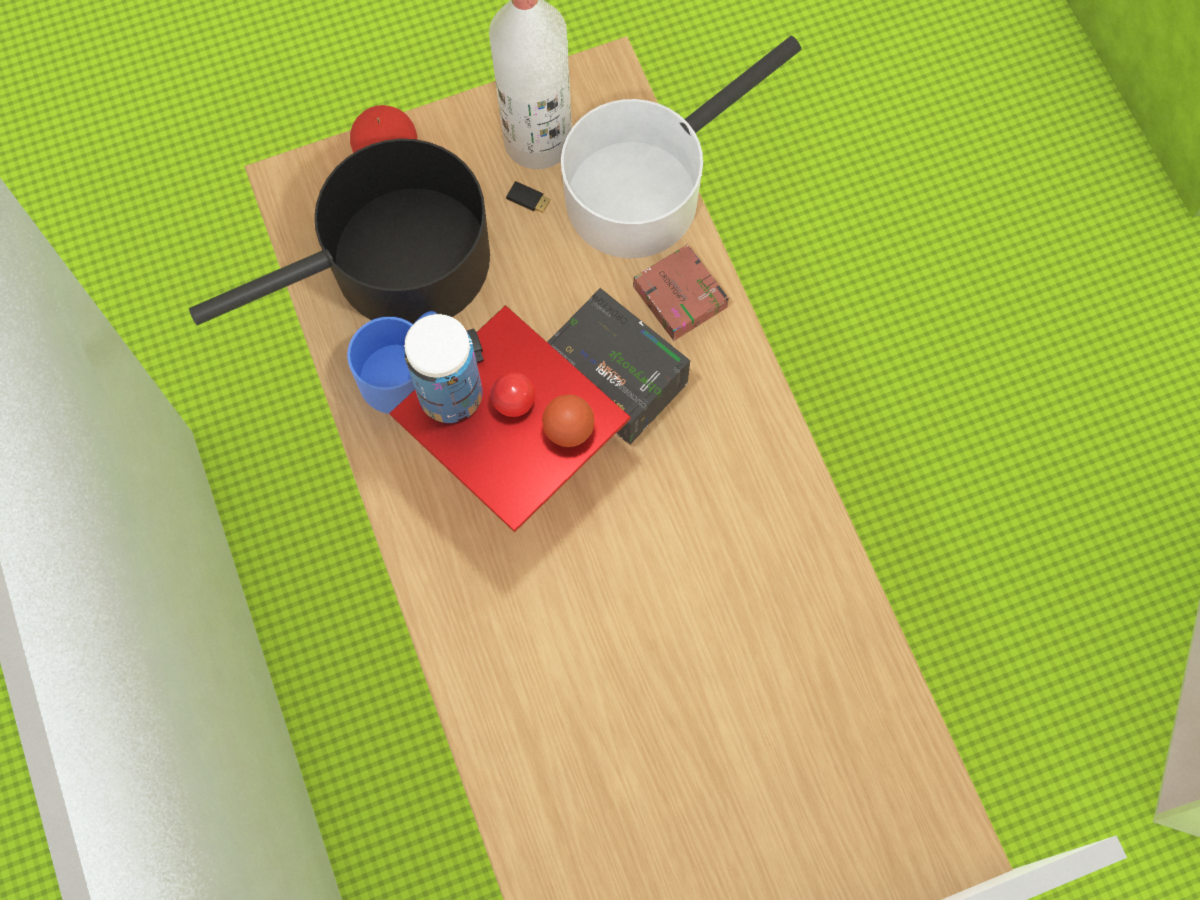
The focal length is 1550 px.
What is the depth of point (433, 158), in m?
1.88
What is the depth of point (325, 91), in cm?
286.9
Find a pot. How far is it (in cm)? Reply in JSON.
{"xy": [389, 236], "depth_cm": 193.2}
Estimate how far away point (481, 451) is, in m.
1.71
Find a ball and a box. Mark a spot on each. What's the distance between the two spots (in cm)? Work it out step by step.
Ball: pixel (568, 420), depth: about 165.8 cm
Box: pixel (623, 360), depth: about 179.7 cm
Gap in the image plane: about 9.4 cm
Depth gap = 179.7 - 165.8 = 13.9 cm
Straight-line distance = sqrt(gap in the image plane^2 + depth gap^2) = sqrt(9.4^2 + 13.9^2) = 16.8 cm
